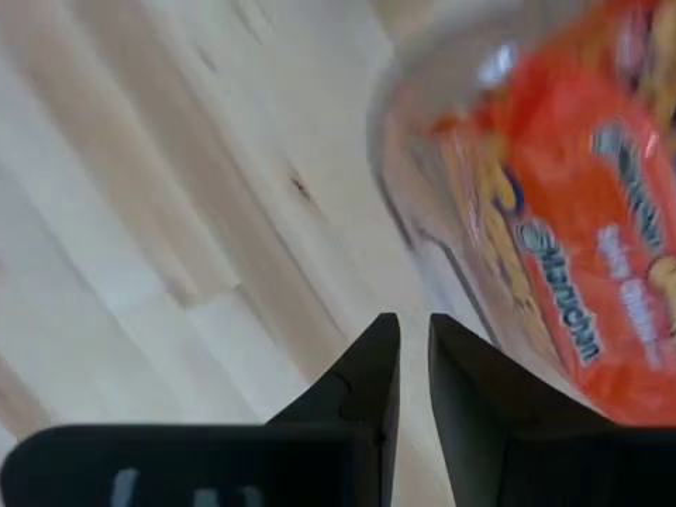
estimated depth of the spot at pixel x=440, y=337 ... 90 mm
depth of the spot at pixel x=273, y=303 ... 264 mm
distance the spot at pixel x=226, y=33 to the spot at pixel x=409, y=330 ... 177 mm
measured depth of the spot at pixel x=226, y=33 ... 219 mm
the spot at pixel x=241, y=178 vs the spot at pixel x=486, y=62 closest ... The spot at pixel x=486, y=62
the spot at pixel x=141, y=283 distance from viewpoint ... 277 mm
